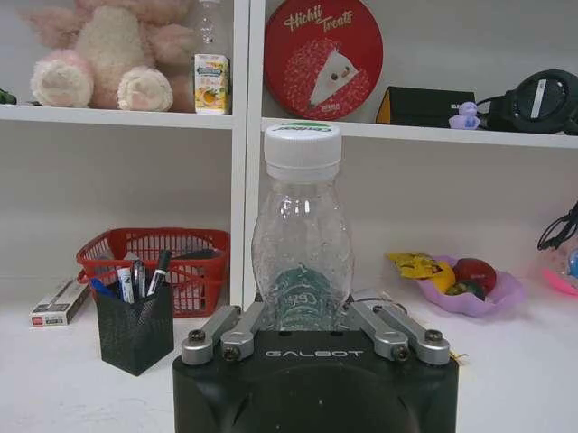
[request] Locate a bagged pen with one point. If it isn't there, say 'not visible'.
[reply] not visible
[request] what is distance of the spot at 368,165 to the camera
No need to be exact.
[reply] 745 mm, roughly.
